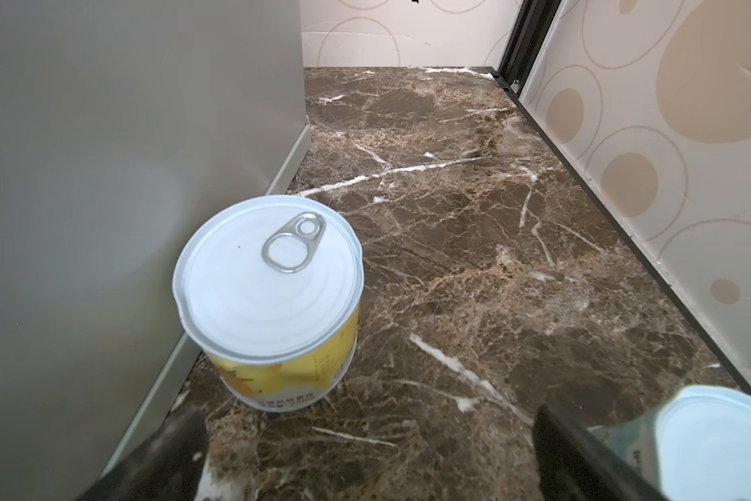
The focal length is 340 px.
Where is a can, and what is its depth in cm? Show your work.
Pixel: (268, 273)
Edges: (206, 353), (357, 240)
Size in pixels = √((357 − 206)² + (353 − 240)²) = 189 px
Real size ≈ 7.1 cm
Distance from the camera = focal length × real size / size in pixels = 340 × 7.1 / 189 = 12.8 cm
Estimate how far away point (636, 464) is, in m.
0.111
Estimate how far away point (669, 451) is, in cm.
10.8
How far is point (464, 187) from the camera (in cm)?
27.1
